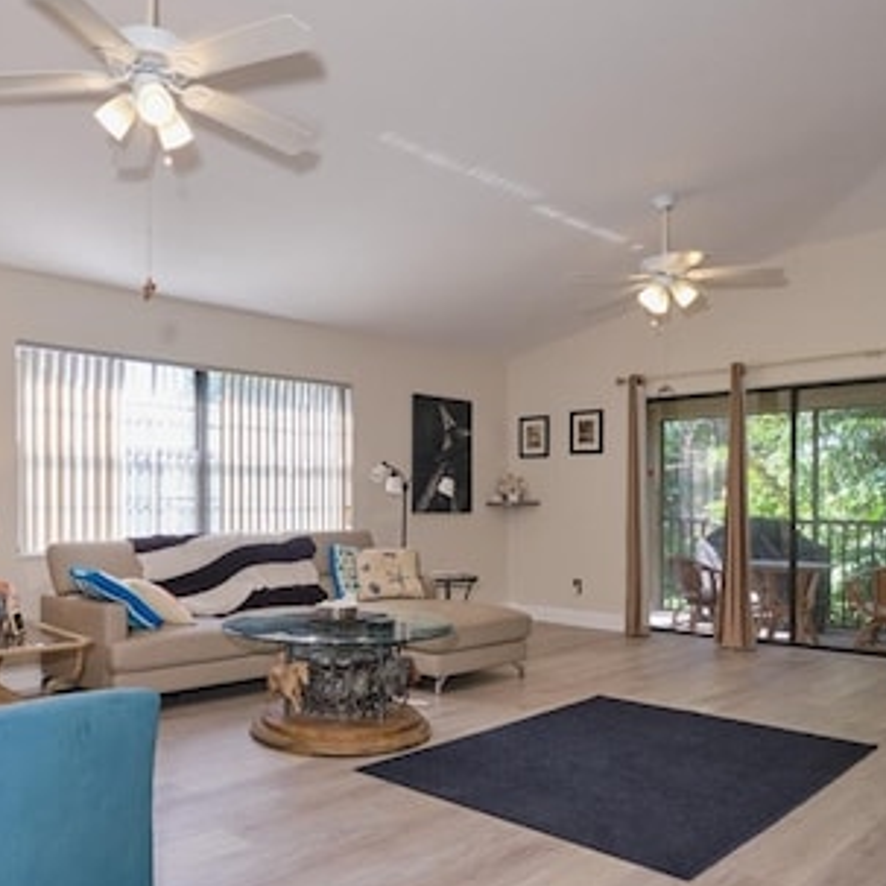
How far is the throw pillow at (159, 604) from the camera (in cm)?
468.0
